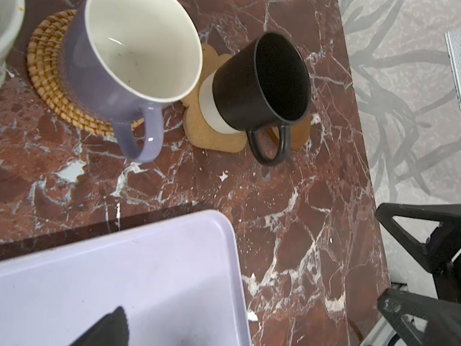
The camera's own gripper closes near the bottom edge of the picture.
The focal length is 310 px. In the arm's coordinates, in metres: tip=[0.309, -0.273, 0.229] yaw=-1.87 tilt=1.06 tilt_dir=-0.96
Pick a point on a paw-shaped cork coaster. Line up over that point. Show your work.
Paw-shaped cork coaster: at (204, 137)
Going straight down, the gripper lands at: (58, 288)
Gap right in the image ≈ 0.117 m
Gap up in the image ≈ 0.141 m
Image right, in the arm's axes = (cos(yaw), sin(yaw)) = (cos(-1.87), sin(-1.87)) = (-0.295, -0.956)
Image up, in the arm's axes = (-sin(yaw), cos(yaw)) = (0.956, -0.295)
Move = gap right × image right + gap up × image up = 0.117 × (-0.295, -0.956) + 0.141 × (0.956, -0.295) = (0.100, -0.153) m
New position = tip + move = (0.309, -0.273) + (0.100, -0.153) = (0.409, -0.426) m
Length of the move = √(0.100² + (-0.153)²) = 0.183 m
Lined up to begin with (within 0.02 m)? 0.183 ≥ 0.02, so no
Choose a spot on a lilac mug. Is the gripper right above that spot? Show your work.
Lilac mug: at (131, 55)
Going straight down, the gripper lands at: (58, 288)
Gap right in the image ≈ 0.024 m
Gap up in the image ≈ 0.191 m
Image right, in the arm's axes = (cos(yaw), sin(yaw)) = (cos(-1.87), sin(-1.87)) = (-0.295, -0.956)
Image up, in the arm's axes = (-sin(yaw), cos(yaw)) = (0.956, -0.295)
Move = gap right × image right + gap up × image up = 0.024 × (-0.295, -0.956) + 0.191 × (0.956, -0.295) = (0.176, -0.079) m
New position = tip + move = (0.309, -0.273) + (0.176, -0.079) = (0.485, -0.352) m
Length of the move = √(0.176² + (-0.079)²) = 0.193 m
Lined up (within 0.02 m)? 0.193 ≥ 0.02, so no
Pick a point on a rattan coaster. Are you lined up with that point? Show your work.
Rattan coaster: at (46, 40)
Going straight down, the gripper lands at: (58, 288)
Gap right in the image ≈ -0.039 m
Gap up in the image ≈ 0.178 m
Image right, in the arm's axes = (cos(yaw), sin(yaw)) = (cos(-1.87), sin(-1.87)) = (-0.295, -0.956)
Image up, in the arm's axes = (-sin(yaw), cos(yaw)) = (0.956, -0.295)
Move = gap right × image right + gap up × image up = -0.039 × (-0.295, -0.956) + 0.178 × (0.956, -0.295) = (0.182, -0.015) m
New position = tip + move = (0.309, -0.273) + (0.182, -0.015) = (0.491, -0.288) m
Length of the move = √(0.182² + (-0.015)²) = 0.183 m
Lined up (within 0.02 m)? 0.183 ≥ 0.02, so no
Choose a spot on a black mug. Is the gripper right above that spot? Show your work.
Black mug: at (256, 91)
Going straight down, the gripper lands at: (58, 288)
Gap right in the image ≈ 0.103 m
Gap up in the image ≈ 0.154 m
Image right, in the arm's axes = (cos(yaw), sin(yaw)) = (cos(-1.87), sin(-1.87)) = (-0.295, -0.956)
Image up, in the arm's axes = (-sin(yaw), cos(yaw)) = (0.956, -0.295)
Move = gap right × image right + gap up × image up = 0.103 × (-0.295, -0.956) + 0.154 × (0.956, -0.295) = (0.117, -0.144) m
New position = tip + move = (0.309, -0.273) + (0.117, -0.144) = (0.426, -0.417) m
Length of the move = √(0.117² + (-0.144)²) = 0.186 m
Lined up (within 0.02 m)? 0.186 ≥ 0.02, so no
